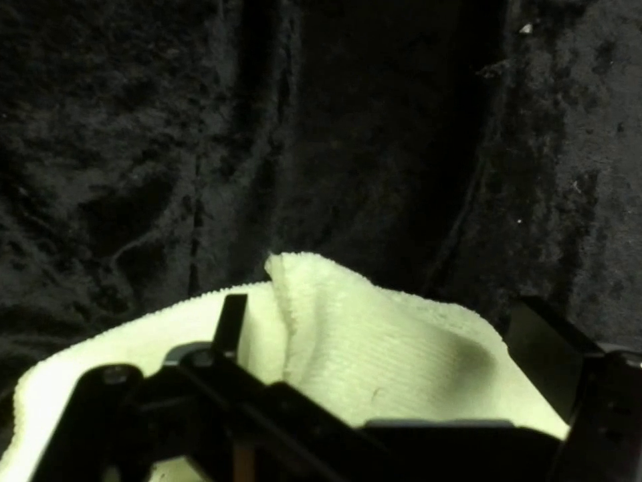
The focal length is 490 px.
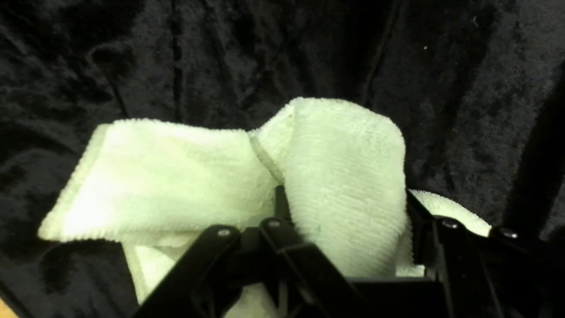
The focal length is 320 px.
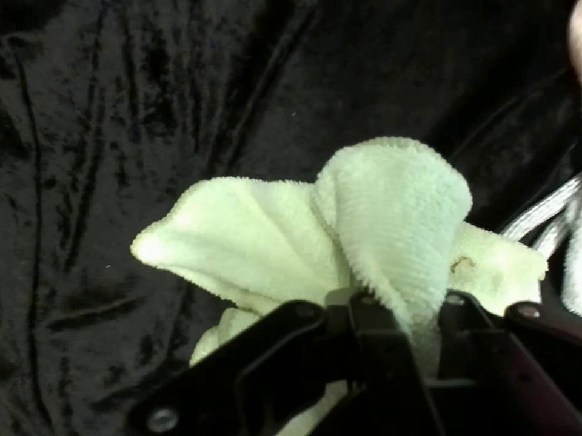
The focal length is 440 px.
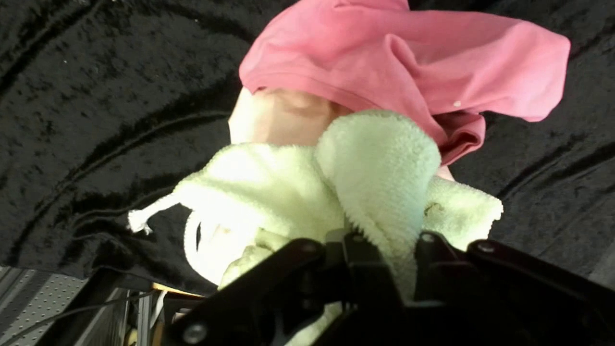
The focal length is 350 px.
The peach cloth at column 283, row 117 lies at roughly 11.6in from the camera.
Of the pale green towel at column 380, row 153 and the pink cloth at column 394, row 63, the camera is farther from the pink cloth.
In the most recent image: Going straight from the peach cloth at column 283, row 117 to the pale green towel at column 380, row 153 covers 6.4in.
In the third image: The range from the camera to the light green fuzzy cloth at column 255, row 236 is 6.3in.
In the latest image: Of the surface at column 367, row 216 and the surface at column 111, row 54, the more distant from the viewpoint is the surface at column 111, row 54.
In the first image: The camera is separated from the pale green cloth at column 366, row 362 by 6.2in.
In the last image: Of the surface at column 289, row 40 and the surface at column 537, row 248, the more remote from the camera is the surface at column 537, row 248.
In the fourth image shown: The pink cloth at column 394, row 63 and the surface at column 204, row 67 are 7.8in apart.
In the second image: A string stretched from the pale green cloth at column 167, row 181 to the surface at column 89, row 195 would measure 1.2in.
